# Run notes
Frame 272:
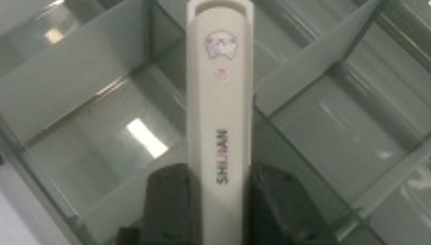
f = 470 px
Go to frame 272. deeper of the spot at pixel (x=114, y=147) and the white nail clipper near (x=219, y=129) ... the spot at pixel (x=114, y=147)
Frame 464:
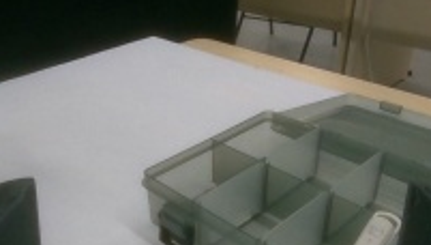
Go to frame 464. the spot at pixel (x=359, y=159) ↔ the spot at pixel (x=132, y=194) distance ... 16.4 centimetres
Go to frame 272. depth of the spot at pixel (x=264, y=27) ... 20.2 centimetres
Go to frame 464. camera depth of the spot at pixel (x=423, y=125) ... 42.8 centimetres
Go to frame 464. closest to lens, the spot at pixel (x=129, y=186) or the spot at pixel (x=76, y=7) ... the spot at pixel (x=129, y=186)
